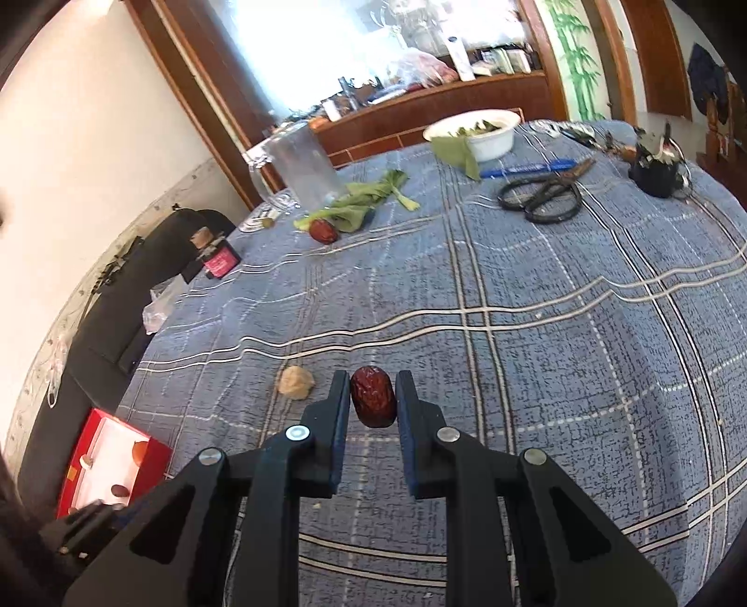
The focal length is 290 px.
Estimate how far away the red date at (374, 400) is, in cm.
12.4
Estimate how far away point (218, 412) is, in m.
0.226
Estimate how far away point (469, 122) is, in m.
0.386
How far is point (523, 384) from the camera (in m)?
0.143
